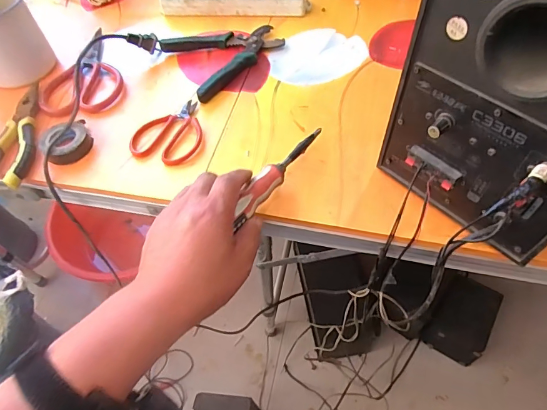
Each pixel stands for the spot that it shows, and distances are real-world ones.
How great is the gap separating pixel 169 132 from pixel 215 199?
7.23 inches

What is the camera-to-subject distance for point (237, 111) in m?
0.47

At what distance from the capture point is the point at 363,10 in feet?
1.91

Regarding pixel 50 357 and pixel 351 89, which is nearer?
pixel 50 357

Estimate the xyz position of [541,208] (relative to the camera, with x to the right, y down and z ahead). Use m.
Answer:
(0.204, 0.003, 0.289)

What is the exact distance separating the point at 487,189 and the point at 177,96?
1.236 ft

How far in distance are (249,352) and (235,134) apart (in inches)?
21.77

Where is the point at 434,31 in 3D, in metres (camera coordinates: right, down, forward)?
(0.117, -0.126, 0.275)

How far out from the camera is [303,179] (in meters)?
0.41

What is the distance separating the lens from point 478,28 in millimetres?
250

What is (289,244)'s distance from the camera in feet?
3.00

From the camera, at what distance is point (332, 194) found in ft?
1.30

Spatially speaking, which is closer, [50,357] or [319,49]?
[50,357]

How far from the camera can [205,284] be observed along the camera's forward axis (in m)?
0.28

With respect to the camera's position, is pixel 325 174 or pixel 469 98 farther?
pixel 325 174

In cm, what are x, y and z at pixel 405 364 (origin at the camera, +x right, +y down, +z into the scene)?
(27.7, 33.5, 79.6)

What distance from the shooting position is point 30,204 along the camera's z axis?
1.05m

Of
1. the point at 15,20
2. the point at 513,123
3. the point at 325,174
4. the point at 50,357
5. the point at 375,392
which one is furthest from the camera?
the point at 375,392

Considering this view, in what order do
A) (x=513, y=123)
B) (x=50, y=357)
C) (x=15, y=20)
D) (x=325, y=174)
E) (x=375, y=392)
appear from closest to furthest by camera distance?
(x=50, y=357), (x=513, y=123), (x=325, y=174), (x=15, y=20), (x=375, y=392)

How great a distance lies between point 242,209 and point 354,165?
14.5 centimetres

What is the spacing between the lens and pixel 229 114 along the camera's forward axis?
47.0 cm

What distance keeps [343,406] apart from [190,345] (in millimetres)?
343

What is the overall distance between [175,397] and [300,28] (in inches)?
28.93
